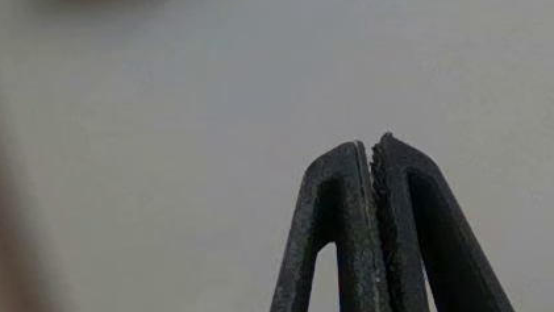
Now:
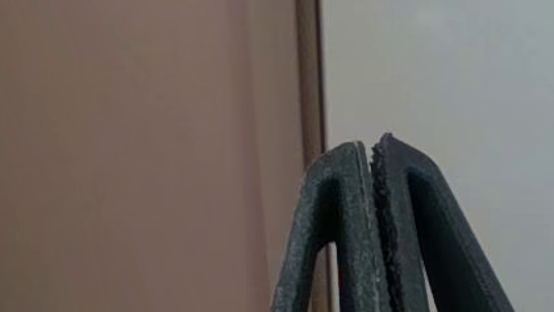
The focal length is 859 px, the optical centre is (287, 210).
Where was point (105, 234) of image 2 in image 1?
out of view
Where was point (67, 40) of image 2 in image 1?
out of view
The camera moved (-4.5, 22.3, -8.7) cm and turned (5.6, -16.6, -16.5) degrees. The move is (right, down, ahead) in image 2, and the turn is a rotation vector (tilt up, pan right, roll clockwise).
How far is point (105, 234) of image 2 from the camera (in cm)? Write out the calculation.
In image 1: out of view, so can't triangulate
Estimated depth ≈ 64.9 cm
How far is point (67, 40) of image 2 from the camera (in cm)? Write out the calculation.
In image 1: out of view, so can't triangulate
Estimated depth ≈ 57.8 cm
